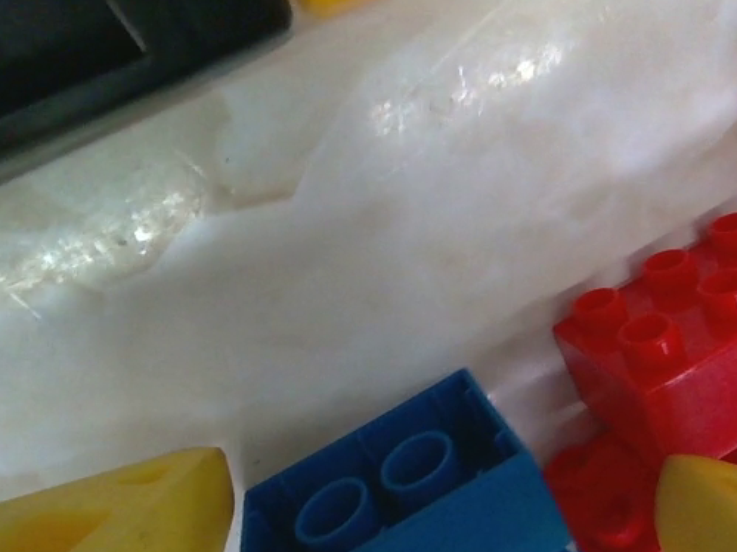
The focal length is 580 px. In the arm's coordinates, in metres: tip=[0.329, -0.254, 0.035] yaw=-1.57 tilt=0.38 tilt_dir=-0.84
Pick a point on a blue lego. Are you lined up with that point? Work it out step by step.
Blue lego: at (424, 511)
Spot straight below the gripper: (444, 481)
Offset right in the picture ≈ -0.006 m
Offset up in the picture ≈ 0.001 m
Picture right, in the arm's axes = (cos(yaw), sin(yaw)) = (cos(-1.57), sin(-1.57)) = (0.001, -1.000)
Picture up, in the arm's axes = (-sin(yaw), cos(yaw)) = (1.000, 0.001)
Move = offset right × picture right + offset up × picture up = -0.006 × (0.001, -1.000) + 0.001 × (1.000, 0.001) = (0.001, 0.006) m
Target = tip + move = (0.329, -0.254) + (0.001, 0.006) = (0.330, -0.248) m
Distance to move = √(0.001² + 0.006²) = 0.006 m
Lined up (within 0.02 m)? 0.006 < 0.02, so yes
